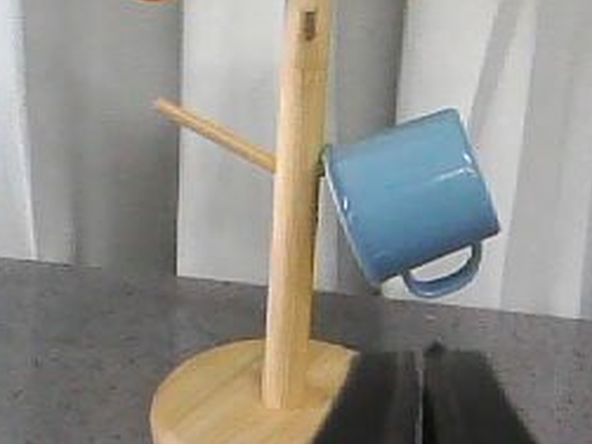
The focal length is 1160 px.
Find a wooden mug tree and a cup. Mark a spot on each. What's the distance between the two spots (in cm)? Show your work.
Wooden mug tree: at (241, 407), depth ≈ 58.6 cm
Cup: at (409, 192), depth ≈ 52.9 cm
Gap across the image ≈ 13.9 cm
Depth gap = 58.6 − 52.9 = 5.7 cm
Distance = √(gap across the image² + depth gap²) = √(13.9² + 5.7²) = 15.0 cm
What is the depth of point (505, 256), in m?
0.721
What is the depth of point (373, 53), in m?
0.716
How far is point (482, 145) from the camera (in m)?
0.689
